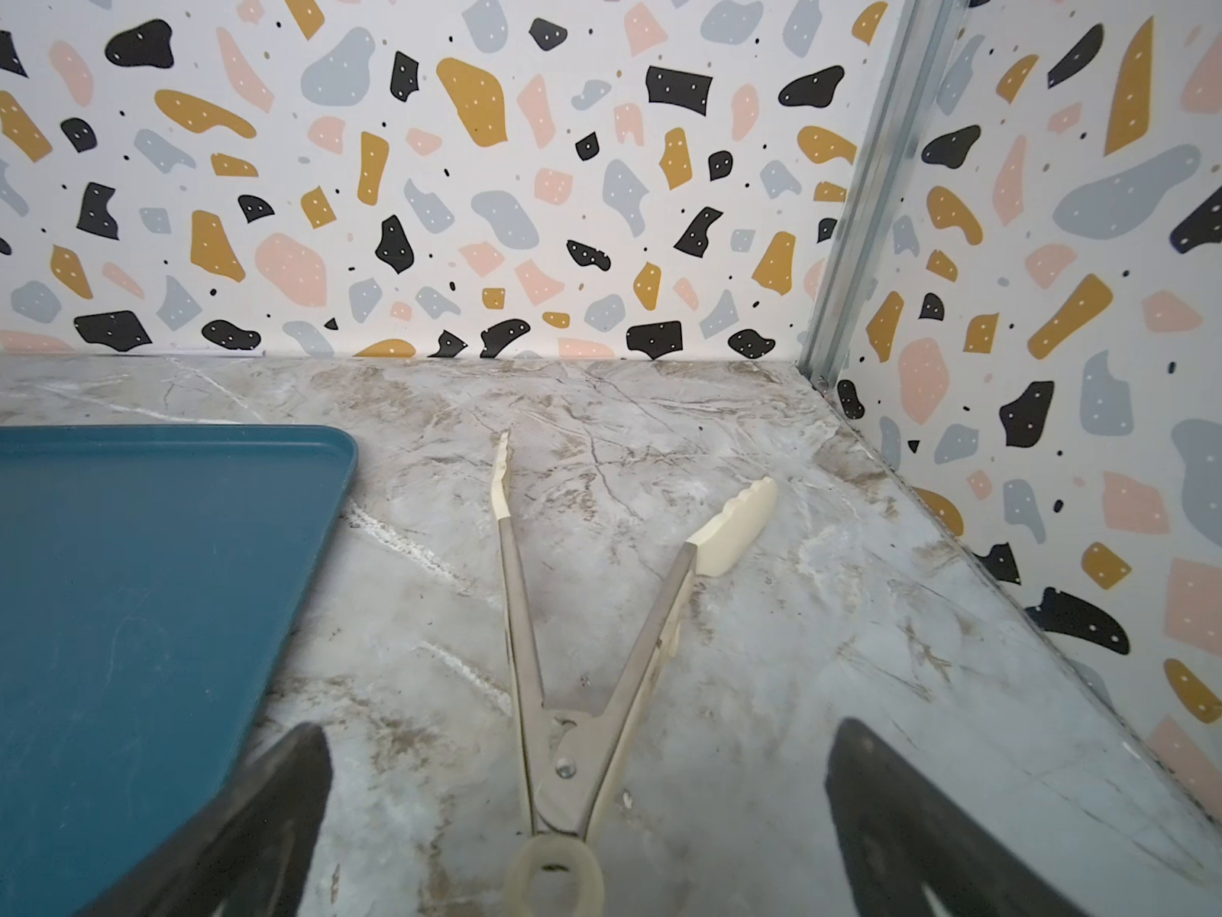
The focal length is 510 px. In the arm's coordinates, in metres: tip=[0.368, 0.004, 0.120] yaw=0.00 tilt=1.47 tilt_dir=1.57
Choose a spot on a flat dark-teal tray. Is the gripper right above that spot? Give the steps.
Flat dark-teal tray: at (56, 594)
Spot straight below the gripper: (569, 880)
Gap right in the image: about -0.236 m
Gap up in the image: about 0.111 m
Image right, in the arm's axes = (cos(yaw), sin(yaw)) = (cos(0.00), sin(0.00)) = (1.000, 0.000)
Image up, in the arm's axes = (-sin(yaw), cos(yaw)) = (0.000, 1.000)
Move = gap right * image right + gap up * image up = -0.236 * (1.000, 0.000) + 0.111 * (0.000, 1.000) = (-0.236, 0.111) m
New position = tip + move = (0.368, 0.004) + (-0.236, 0.111) = (0.132, 0.115) m
Length of the move = sqrt((-0.236)^2 + 0.111^2) = 0.261 m
Lined up (within 0.02 m)? 0.261 >= 0.02, so no
